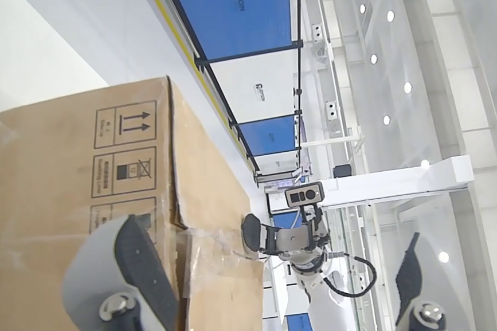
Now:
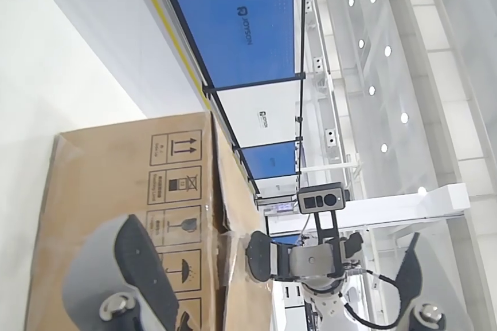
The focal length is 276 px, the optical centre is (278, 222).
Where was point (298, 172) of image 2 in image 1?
[298, 147]
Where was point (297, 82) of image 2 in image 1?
[294, 51]
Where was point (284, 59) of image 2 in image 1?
[280, 27]
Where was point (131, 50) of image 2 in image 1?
[114, 21]
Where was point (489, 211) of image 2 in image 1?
[493, 183]
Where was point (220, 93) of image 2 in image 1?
[213, 65]
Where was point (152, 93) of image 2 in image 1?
[139, 67]
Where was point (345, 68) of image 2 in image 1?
[346, 35]
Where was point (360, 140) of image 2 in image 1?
[361, 112]
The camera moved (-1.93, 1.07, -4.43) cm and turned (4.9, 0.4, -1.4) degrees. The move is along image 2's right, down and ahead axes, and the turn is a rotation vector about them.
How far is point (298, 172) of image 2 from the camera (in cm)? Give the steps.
In image 1: (298, 147)
Lens distortion: small
Without the rotation = (298, 147) rotated by (-4.9, -0.4, 1.4) degrees = (297, 172)
Parallax in x = 297 − 298 = -1 px, too small to triangulate
Depth by eye ≈ 474.6 cm
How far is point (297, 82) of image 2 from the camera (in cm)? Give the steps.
In image 1: (294, 51)
Lens distortion: small
Without the rotation = (294, 51) rotated by (-4.9, -0.4, 1.4) degrees = (295, 83)
Parallax in x = 295 − 297 = -2 px, too small to triangulate
Depth by eye ≈ 296.5 cm
